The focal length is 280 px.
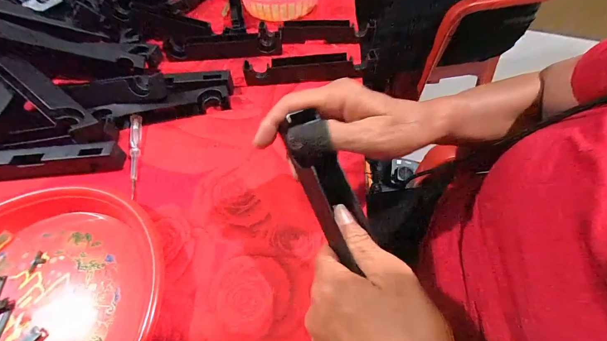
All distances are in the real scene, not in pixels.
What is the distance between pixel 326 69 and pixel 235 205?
249 millimetres

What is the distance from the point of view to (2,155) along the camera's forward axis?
1.071 ft

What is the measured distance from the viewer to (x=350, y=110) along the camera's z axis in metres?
0.213

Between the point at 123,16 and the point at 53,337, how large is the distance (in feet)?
1.505

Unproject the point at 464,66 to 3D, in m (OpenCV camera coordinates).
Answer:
(0.421, -0.273, 0.763)

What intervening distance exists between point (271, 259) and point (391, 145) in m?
0.157

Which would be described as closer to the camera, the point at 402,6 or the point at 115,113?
the point at 115,113

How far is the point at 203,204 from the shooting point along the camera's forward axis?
317 millimetres

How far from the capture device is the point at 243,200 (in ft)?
1.045

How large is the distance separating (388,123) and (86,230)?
32.4 centimetres

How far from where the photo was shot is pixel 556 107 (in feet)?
0.946

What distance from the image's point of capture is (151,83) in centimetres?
39.4

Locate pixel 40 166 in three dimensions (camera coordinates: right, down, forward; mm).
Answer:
(-318, -4, 332)

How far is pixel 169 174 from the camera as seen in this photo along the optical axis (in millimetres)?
340

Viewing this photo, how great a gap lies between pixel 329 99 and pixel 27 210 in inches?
13.88

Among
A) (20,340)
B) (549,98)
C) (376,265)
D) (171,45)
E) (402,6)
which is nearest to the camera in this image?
(376,265)

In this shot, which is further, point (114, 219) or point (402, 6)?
point (402, 6)

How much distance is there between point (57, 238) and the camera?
11.50 inches

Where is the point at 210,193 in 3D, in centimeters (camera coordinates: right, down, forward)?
(-10.9, 2.6, 32.6)

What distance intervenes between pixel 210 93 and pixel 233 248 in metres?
0.232

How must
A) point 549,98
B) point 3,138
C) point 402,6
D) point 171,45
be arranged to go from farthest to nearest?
point 402,6, point 171,45, point 3,138, point 549,98

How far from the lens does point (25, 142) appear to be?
0.339 meters

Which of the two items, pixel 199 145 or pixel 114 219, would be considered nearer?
pixel 114 219
